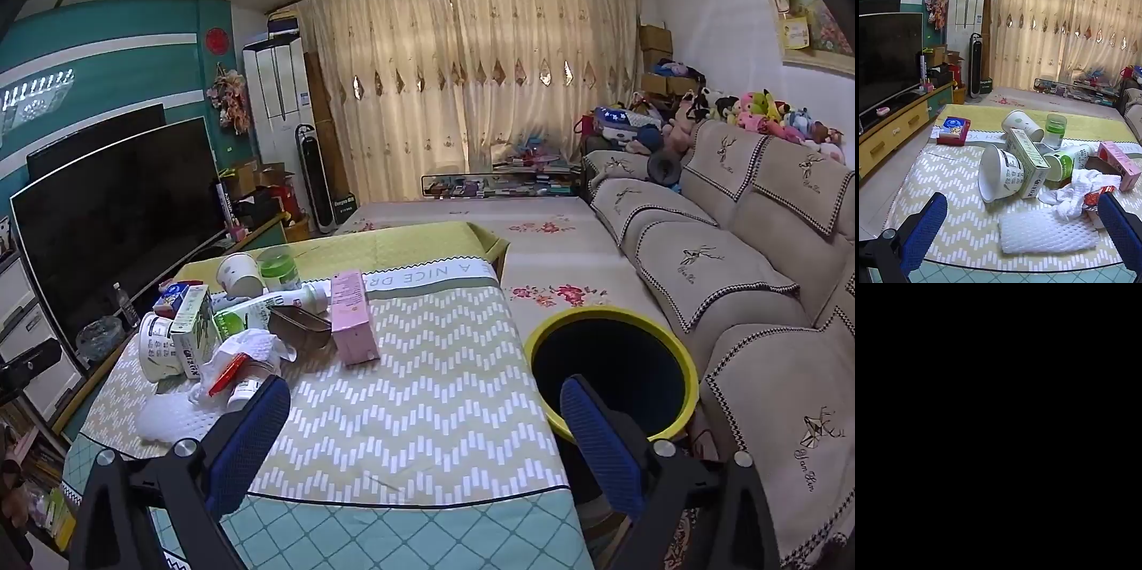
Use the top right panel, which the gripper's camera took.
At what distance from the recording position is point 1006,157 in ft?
0.94

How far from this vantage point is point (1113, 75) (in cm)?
241.8

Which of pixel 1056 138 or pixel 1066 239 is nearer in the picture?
pixel 1066 239

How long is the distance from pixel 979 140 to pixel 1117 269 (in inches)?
15.91

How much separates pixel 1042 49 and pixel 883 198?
2834 millimetres

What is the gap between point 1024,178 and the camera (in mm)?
302

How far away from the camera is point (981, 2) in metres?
2.09

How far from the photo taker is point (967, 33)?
89.71 inches

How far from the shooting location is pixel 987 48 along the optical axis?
8.807ft

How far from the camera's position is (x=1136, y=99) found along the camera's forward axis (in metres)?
1.74

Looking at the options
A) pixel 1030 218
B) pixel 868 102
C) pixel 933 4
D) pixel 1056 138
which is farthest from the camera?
pixel 933 4

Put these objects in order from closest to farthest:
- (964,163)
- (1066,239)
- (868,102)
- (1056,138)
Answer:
1. (1066,239)
2. (964,163)
3. (1056,138)
4. (868,102)

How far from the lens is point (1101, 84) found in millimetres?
2446

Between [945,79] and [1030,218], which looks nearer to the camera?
[1030,218]

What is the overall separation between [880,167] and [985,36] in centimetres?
232.2

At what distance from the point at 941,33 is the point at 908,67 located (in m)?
0.93

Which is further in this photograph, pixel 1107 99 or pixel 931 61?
pixel 1107 99

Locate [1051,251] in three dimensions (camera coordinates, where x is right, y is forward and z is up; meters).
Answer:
(0.068, 0.220, -0.155)

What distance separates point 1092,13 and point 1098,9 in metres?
0.12

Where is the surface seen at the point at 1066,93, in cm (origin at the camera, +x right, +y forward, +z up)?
(93.0, 248.7, 70.2)

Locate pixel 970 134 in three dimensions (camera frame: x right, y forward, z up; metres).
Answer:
(-0.080, 0.485, 0.019)

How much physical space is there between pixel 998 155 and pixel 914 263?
0.22 m

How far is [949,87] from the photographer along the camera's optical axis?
2.15 m
